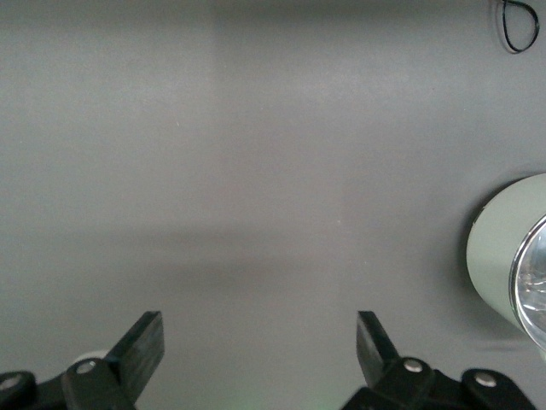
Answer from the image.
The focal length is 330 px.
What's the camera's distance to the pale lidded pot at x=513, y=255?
about 0.424 m
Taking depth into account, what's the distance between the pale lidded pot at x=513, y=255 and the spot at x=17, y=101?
about 0.779 m
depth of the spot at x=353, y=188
about 0.540 m
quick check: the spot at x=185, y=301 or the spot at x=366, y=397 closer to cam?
the spot at x=366, y=397
